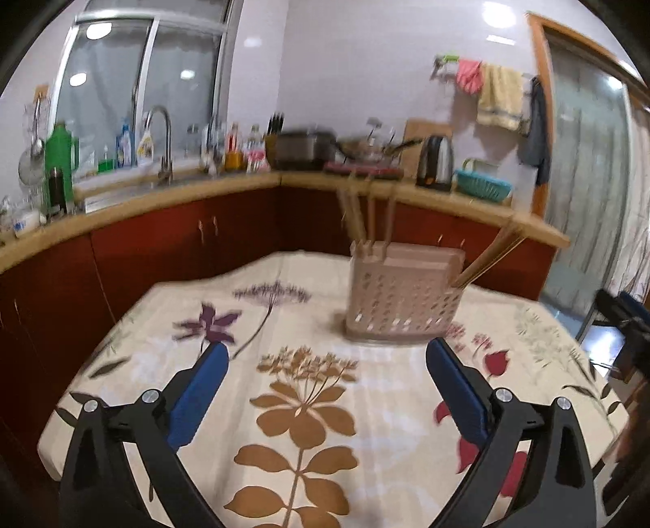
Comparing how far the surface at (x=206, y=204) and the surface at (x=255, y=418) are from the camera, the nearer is the surface at (x=255, y=418).
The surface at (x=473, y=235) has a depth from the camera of 68.3 centimeters.
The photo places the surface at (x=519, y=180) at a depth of 78.1 centimeters.
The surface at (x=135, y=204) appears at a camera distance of 51.0 centimeters.
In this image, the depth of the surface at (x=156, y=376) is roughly 27.2 centimeters.
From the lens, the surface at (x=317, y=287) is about 55.6 centimeters away.
